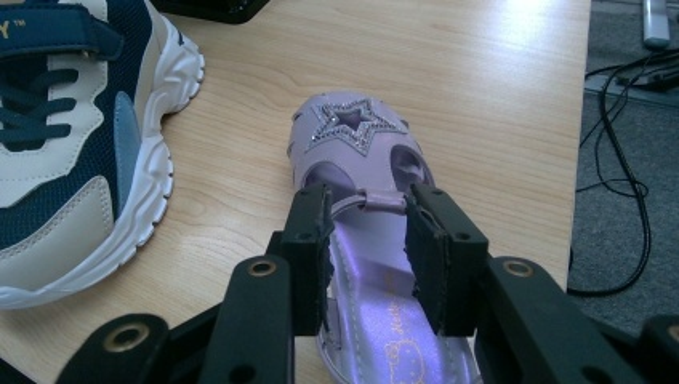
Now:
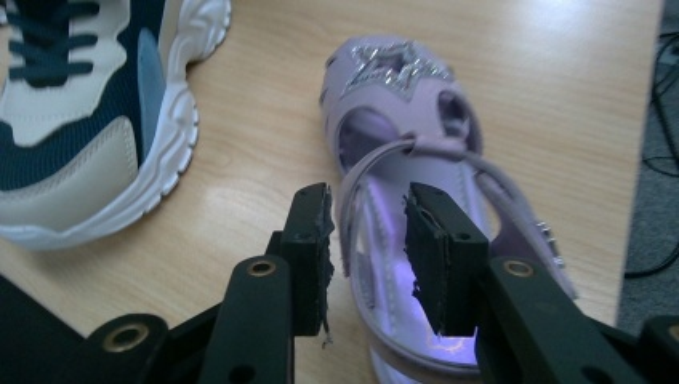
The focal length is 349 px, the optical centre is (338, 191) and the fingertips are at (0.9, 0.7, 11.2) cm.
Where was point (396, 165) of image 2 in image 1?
[355, 217]
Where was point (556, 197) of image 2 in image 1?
[505, 234]
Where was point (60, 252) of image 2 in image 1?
[32, 309]
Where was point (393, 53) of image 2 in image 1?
[351, 110]
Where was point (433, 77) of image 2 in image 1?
[387, 131]
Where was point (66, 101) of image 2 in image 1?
[43, 162]
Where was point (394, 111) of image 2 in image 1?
[352, 166]
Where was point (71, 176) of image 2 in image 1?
[47, 235]
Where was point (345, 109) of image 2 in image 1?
[309, 163]
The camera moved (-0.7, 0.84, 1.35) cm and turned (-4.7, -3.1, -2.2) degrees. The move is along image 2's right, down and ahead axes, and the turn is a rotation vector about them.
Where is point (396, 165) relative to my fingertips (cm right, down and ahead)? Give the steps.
Match in image 1: (355, 217)
Lens distortion: small
Without the rotation = (355, 217) rotated by (4.7, 3.1, 2.2) degrees = (373, 189)
Parallax in y = 189 − 165 = 24 px
Pixels from centre = 189 − 191 = -2 px
Depth = (focal length × move down − pixels from centre × move ahead) ÷ parallax = (349 × 0.84 − (-2) × 1.35) ÷ 24 = (293.16 − (-2.7)) ÷ 24 = 295.86 ÷ 24 = 12.3 cm
Right of the camera = (x − centre x) × depth ÷ focal length = (396 − 338) × 12.3 ÷ 349 = 2.0 cm
Down from the camera = (y − centre y) × depth ÷ focal length = (165 − 191) × 12.3 ÷ 349 = -0.9 cm
From the fingertips = (right, down, depth) − fingertips = (2.0, -0.9, 12.3) − (0.9, 0.7, 11.2) = (1.1, -1.6, 1.1) cm
Would the fingertips close on that exact spot? maybe
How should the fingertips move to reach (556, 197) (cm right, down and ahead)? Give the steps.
Match in image 1: (505, 234)
Lens distortion: small
Without the rotation = (505, 234) rotated by (4.7, 3.1, 2.2) degrees = (526, 213)
Parallax in x = 526 − 556 = -30 px
Pixels from centre = 526 − 338 = 188 px
Depth = (focal length × move right − pixels from centre × move ahead) ÷ parallax = (349 × (-0.7) − 188 × 1.35) ÷ (-30) = (-244.3 − 253.8) ÷ (-30) = -498.1 ÷ (-30) = 16.6 cm
Right of the camera = (x − centre x) × depth ÷ focal length = (556 − 338) × 16.6 ÷ 349 = 10.4 cm
Down from the camera = (y − centre y) × depth ÷ focal length = (197 − 191) × 16.6 ÷ 349 = 0.3 cm
From the fingertips = (right, down, depth) − fingertips = (10.4, 0.3, 16.6) − (0.9, 0.7, 11.2) = (9.5, -0.4, 5.4) cm
Would the fingertips close on that exact spot? no
